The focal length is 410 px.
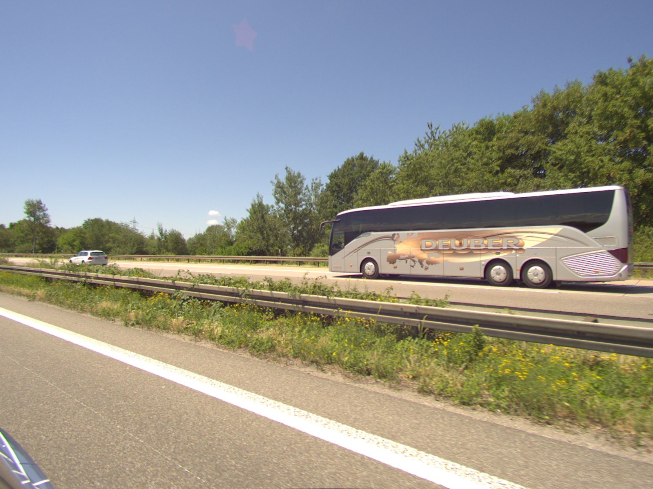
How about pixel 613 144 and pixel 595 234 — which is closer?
pixel 595 234

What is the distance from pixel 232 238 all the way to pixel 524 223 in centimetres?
4340

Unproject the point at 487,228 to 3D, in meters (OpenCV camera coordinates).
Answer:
(6.33, -0.62, 15.86)

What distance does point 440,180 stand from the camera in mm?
33126

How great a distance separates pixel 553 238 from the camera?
14372mm

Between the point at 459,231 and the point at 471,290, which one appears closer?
the point at 471,290

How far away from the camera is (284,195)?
41236mm

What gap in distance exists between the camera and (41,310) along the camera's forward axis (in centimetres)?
1011

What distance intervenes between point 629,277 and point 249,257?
3473cm

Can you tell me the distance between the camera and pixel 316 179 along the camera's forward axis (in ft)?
140

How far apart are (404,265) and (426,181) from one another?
14.9 meters

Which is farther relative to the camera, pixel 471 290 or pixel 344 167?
pixel 344 167

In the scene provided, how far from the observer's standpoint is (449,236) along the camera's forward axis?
1692 cm

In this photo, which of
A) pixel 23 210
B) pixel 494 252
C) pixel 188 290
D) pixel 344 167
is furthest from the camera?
pixel 23 210

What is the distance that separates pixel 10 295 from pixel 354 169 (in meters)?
57.5

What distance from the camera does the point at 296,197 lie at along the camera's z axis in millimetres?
41147

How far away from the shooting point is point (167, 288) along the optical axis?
9.67 metres

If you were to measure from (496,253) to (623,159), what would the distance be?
14642 millimetres

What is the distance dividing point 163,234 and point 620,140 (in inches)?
2028

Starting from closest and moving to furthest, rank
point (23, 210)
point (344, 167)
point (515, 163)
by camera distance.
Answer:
point (515, 163) → point (344, 167) → point (23, 210)

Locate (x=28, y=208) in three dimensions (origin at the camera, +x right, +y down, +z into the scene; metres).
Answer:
(-57.50, -6.85, 79.41)

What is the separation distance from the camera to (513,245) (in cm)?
1527

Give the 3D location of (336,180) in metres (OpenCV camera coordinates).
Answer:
(1.63, -9.92, 64.81)
